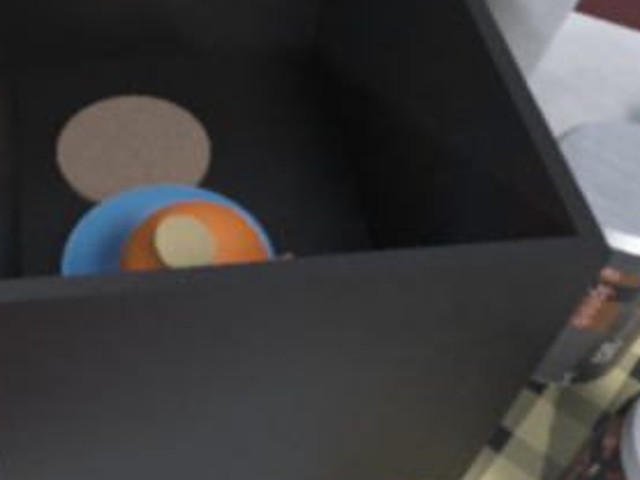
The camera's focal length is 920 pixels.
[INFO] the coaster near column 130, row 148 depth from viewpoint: 0.513m
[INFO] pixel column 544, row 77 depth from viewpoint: 0.612m
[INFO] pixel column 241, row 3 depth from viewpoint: 0.553m
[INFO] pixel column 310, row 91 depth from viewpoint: 0.569m
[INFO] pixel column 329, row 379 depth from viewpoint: 0.326m
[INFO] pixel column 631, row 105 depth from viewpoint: 0.606m
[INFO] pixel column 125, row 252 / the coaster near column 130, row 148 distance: 0.146m
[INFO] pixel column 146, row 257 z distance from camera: 0.370m
